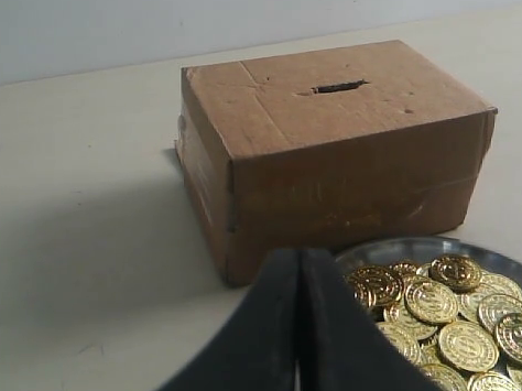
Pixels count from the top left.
Would a finger opening of 67 millimetres be wide enough for the gold coin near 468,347?

yes

The gold coin is the target. Which way does the box near 334,149 have to move in the image to reach it, right or left?

right

To head to the gold coin, should the box near 334,149 move down or up in the image?

down

